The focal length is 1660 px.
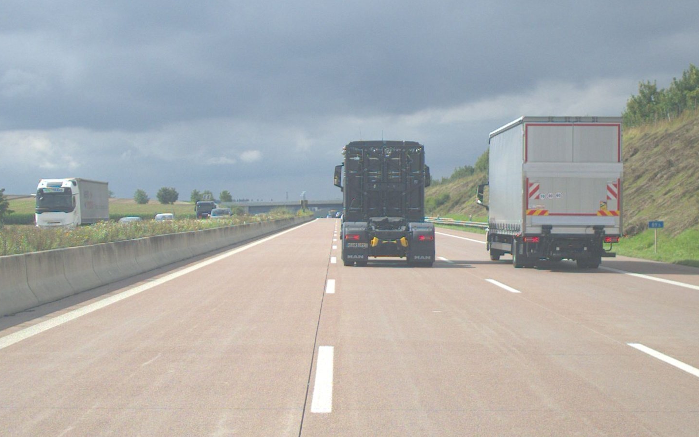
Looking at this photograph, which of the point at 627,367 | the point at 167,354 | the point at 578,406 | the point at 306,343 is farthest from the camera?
the point at 306,343

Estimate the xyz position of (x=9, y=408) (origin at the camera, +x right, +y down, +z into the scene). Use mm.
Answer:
(-2566, 1424, 12448)

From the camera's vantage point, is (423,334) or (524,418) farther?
(423,334)

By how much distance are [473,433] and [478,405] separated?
1.58 metres

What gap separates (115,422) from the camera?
38.6 ft

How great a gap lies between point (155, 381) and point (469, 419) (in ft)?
11.8

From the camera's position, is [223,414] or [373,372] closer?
[223,414]

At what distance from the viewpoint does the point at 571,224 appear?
135 feet

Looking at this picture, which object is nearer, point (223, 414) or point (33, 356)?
point (223, 414)

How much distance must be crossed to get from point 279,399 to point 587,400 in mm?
2500

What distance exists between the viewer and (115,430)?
11409 mm

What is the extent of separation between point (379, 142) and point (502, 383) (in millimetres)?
33539

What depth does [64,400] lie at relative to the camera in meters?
13.0

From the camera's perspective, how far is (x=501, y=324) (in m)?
22.1

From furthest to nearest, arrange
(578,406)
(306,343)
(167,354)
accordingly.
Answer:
(306,343), (167,354), (578,406)

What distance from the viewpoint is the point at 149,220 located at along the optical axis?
4338cm

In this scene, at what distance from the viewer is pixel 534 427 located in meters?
11.8

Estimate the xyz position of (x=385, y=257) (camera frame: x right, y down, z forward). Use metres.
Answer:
(0.94, 1.03, 43.81)

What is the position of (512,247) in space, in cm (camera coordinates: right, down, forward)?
(494, 87, 5031)

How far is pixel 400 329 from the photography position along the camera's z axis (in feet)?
68.5

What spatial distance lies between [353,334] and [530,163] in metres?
21.6

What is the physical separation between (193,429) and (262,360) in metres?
5.16

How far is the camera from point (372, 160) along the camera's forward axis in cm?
4794
